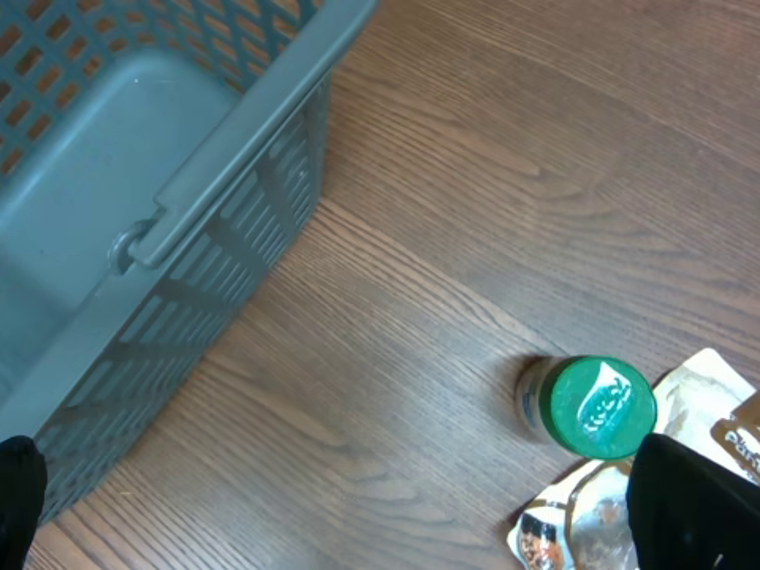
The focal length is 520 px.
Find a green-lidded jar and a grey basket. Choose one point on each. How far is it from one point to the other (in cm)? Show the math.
Green-lidded jar: at (583, 395), depth ≈ 32.3 cm
Grey basket: at (70, 148), depth ≈ 44.4 cm
Offset in the image plane ≈ 42.8 cm
Depth offset = 44.4 - 32.3 = 12.1 cm
Distance = √(offset in the image plane² + depth offset²) = √(42.8² + 12.1²) = 44.5 cm
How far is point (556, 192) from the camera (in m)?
0.435
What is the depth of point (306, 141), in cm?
28.4
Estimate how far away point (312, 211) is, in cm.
43.1
